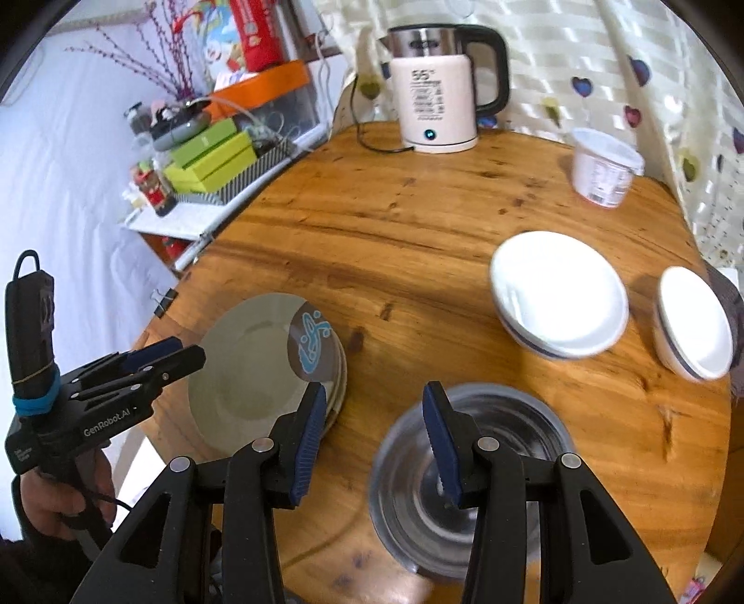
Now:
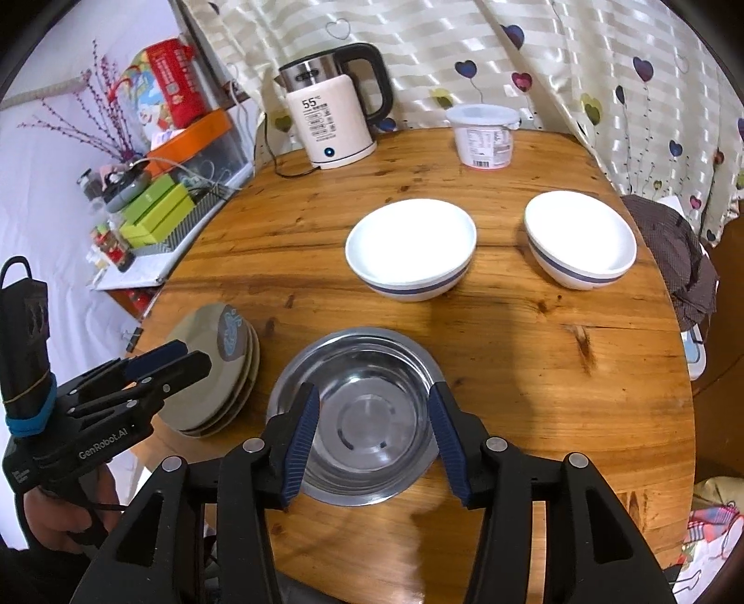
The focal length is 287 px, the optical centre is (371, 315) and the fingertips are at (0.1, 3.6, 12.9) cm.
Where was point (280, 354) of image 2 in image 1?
[370, 380]
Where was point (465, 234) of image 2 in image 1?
[612, 298]
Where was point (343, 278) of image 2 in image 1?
[454, 298]
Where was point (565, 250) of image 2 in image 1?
[683, 335]
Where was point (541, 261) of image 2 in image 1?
[659, 337]
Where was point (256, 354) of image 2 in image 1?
[344, 377]
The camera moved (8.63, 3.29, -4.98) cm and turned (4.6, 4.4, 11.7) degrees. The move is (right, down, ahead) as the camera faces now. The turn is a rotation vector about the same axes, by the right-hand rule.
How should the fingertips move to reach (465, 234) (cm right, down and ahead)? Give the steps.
In image 1: (612, 298)
Lens distortion: too large to triangulate
Estimated depth ≈ 22.8 cm
Right of the camera ≈ 8.0 cm
Down from the camera ≈ -6.9 cm
From the fingertips = (right, down, depth) - fingertips = (8.0, -6.9, 22.8) - (0.1, 3.6, 12.9) = (7.9, -10.5, 9.9) cm
Between the fingers? no
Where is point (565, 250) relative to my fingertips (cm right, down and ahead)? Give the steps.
In image 1: (683, 335)
Lens distortion: too large to triangulate
Estimated depth ≈ 22.7 cm
Right of the camera ≈ 18.8 cm
Down from the camera ≈ -6.3 cm
From the fingertips = (right, down, depth) - fingertips = (18.8, -6.3, 22.7) - (0.1, 3.6, 12.9) = (18.7, -9.9, 9.8) cm
Between the fingers? no
